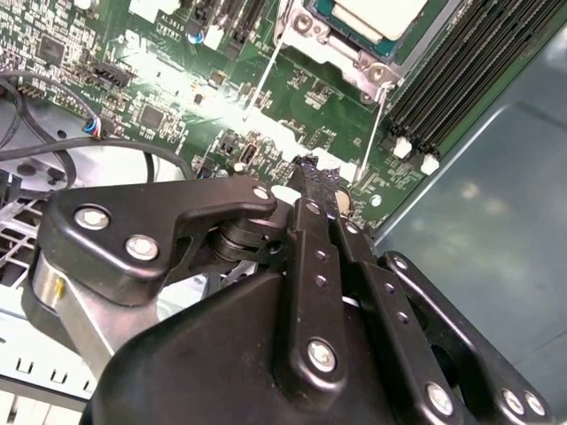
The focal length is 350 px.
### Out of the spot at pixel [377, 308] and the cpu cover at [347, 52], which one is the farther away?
the cpu cover at [347, 52]

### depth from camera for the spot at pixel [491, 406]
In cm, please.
about 7.9cm

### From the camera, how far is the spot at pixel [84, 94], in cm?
about 19.6cm

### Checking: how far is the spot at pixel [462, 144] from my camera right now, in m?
about 0.206m

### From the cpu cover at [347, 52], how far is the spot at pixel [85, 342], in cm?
about 16.9cm

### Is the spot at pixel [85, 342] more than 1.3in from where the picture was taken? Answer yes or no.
yes

